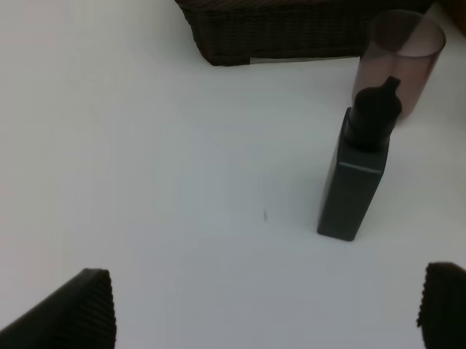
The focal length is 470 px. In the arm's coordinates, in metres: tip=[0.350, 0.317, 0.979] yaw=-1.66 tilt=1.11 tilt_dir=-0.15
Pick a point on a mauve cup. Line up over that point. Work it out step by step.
Mauve cup: pixel (406, 44)
Where the gripper would land: below the image
Gap right in the image: about 0.162 m
Gap up in the image: about 0.331 m
Image right, in the arm's axes = (cos(yaw), sin(yaw)) = (cos(-1.66), sin(-1.66)) = (-0.089, -0.996)
Image up, in the arm's axes = (-sin(yaw), cos(yaw)) = (0.996, -0.089)
Move = gap right * image right + gap up * image up = 0.162 * (-0.089, -0.996) + 0.331 * (0.996, -0.089) = (0.315, -0.191) m
Goal = tip + move = (0.350, 0.317) + (0.315, -0.191) = (0.665, 0.126) m
Length of the move = sqrt(0.315^2 + (-0.191)^2) = 0.368 m
Lined up before the move (within 0.02 m)? 0.368 >= 0.02, so no
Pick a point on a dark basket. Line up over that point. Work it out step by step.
Dark basket: pixel (243, 16)
Where the gripper would land: below the image
Gap right in the image: about 0.003 m
Gap up in the image: about 0.356 m
Image right, in the arm's axes = (cos(yaw), sin(yaw)) = (cos(-1.66), sin(-1.66)) = (-0.089, -0.996)
Image up, in the arm's axes = (-sin(yaw), cos(yaw)) = (0.996, -0.089)
Move = gap right * image right + gap up * image up = 0.003 * (-0.089, -0.996) + 0.356 * (0.996, -0.089) = (0.354, -0.035) m
Goal = tip + move = (0.350, 0.317) + (0.354, -0.035) = (0.704, 0.282) m
Length of the move = sqrt(0.354^2 + (-0.035)^2) = 0.356 m
Lined up before the move (within 0.02 m)? 0.356 >= 0.02, so no
